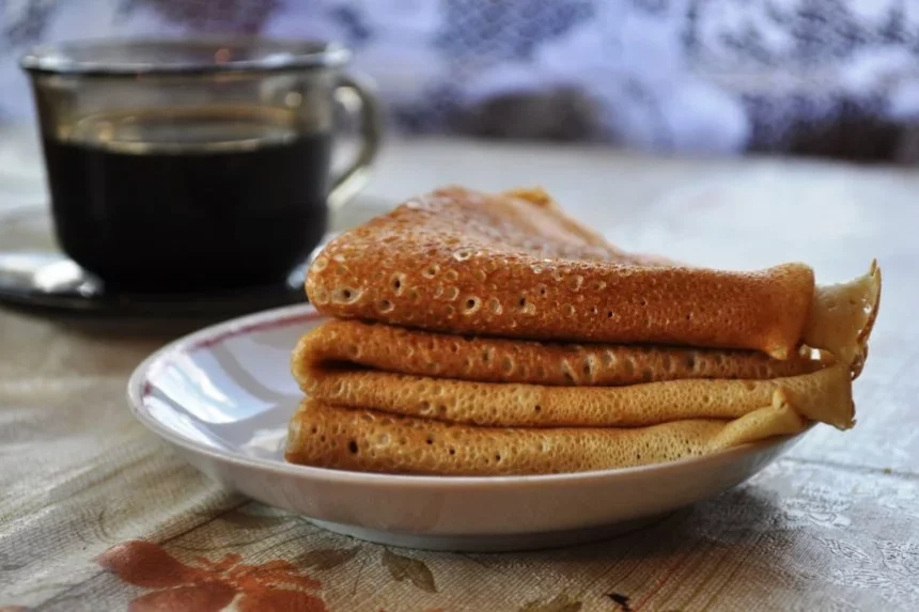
- Calculate the distance from the golden brown crepe located at (551, 380) to the glass cup handle located at (369, 135). Answer in millimeters.
- ~294 mm
- Check whether the glass cup lies at a greater depth than the golden brown crepe located at (551, 380). Write 1 for yes and 0 for no.
- 1
- Depth reading at the point at (239, 519), in millimeters?
- ~415 mm
- Seen from the camera, which is farther off, the glass cup handle or the white plate?
- The glass cup handle
- Say the depth of the point at (153, 495). Answer in millimeters.
- ~434 mm
- I'd like to know which is nearer the camera: the point at (20, 383) or the point at (448, 273).
- The point at (448, 273)
- Distance from the point at (448, 273) to the glass cup located at (195, 157), in millimeters?
- ~184 mm
